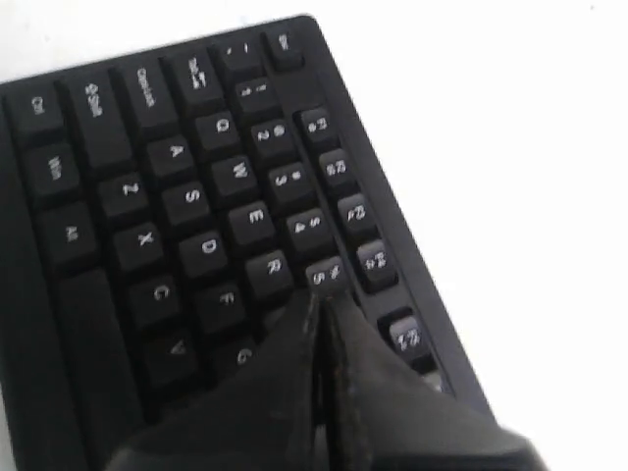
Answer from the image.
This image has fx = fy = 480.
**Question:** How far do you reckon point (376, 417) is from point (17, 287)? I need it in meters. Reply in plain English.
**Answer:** About 0.138 m, straight-line.

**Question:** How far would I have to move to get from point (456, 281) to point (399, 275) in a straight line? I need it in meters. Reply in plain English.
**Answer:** I get 0.040 m.

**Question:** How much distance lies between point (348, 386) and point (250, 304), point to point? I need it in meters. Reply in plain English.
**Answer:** 0.093 m

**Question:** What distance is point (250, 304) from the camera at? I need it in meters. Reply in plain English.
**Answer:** It's 0.162 m away.

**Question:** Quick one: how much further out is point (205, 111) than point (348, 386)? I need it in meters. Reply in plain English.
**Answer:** Something like 0.109 m.

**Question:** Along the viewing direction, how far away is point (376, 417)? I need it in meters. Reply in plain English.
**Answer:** I'd estimate 0.062 m.

